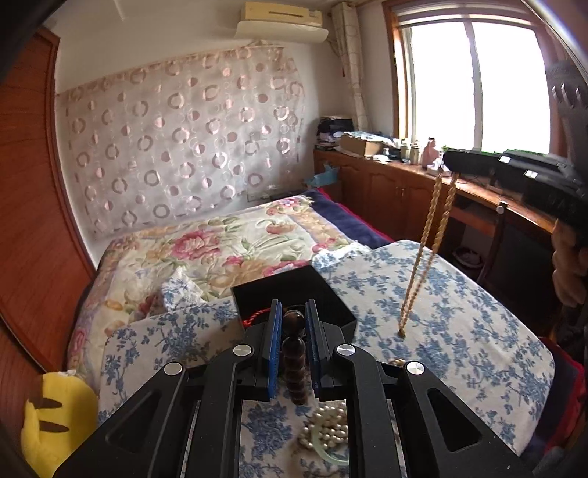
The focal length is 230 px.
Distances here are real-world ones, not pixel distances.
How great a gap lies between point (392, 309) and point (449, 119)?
72.39 inches

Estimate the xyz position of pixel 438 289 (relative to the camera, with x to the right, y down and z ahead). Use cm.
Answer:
(26.8, 7.2, 35.2)

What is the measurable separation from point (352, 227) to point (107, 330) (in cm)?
120.1

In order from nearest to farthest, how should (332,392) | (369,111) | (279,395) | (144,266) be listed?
1. (332,392)
2. (279,395)
3. (144,266)
4. (369,111)

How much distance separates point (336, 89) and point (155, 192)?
6.880 feet

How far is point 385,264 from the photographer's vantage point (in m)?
0.425

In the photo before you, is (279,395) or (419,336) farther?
(419,336)

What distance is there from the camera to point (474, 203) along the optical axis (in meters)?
1.019

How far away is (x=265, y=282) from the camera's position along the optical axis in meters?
0.326

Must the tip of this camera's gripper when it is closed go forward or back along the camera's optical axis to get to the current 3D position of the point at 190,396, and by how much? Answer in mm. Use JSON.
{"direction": "back", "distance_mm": 71}

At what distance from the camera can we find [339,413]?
18.6 cm

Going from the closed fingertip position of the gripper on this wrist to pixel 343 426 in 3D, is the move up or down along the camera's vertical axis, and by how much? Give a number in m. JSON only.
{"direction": "down", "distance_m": 0.150}

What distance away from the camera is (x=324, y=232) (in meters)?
1.144

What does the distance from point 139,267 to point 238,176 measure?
1.370 m

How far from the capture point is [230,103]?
1636 mm

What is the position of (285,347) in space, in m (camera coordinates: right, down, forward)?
(-0.004, 0.050, 0.109)

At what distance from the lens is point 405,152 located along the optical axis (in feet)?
5.199

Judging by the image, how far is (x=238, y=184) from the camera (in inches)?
80.81

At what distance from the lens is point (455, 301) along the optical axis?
0.322 m

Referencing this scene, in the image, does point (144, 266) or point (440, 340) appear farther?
point (144, 266)

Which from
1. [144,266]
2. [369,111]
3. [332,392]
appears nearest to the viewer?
[332,392]

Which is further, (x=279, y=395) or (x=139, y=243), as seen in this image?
(x=139, y=243)

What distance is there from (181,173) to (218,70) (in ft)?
3.295

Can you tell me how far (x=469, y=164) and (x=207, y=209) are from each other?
2157 millimetres

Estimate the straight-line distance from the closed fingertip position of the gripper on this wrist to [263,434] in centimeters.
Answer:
17.7

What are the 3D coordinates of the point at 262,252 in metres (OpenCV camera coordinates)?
(-0.143, 0.008, 1.018)

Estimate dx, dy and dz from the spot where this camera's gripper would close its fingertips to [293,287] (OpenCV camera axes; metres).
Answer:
(0.000, 0.022, 0.214)
